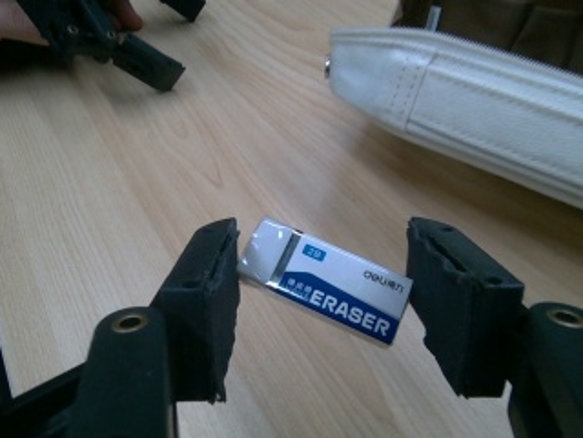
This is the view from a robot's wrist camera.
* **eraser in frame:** 1
